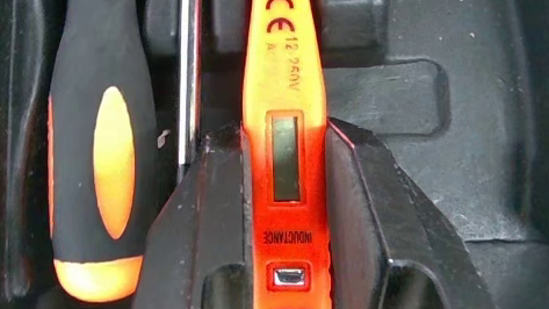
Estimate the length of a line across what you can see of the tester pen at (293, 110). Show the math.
Actual size ≈ 1.6 cm
Opposite edges: (243, 112), (325, 109)
Size in pixels = √((325 - 243)² + (112 - 109)²) = 82 px
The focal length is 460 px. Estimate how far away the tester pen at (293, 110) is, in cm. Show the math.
Distance = focal length · actual size / size in pixels = 460 · 1.6 / 82 = 9.0 cm
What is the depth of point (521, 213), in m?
0.11
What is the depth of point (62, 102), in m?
0.10
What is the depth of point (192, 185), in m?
0.07
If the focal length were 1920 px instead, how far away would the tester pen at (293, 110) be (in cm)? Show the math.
Distance = focal length · actual size / size in pixels = 1920 · 1.6 / 82 = 37.5 cm
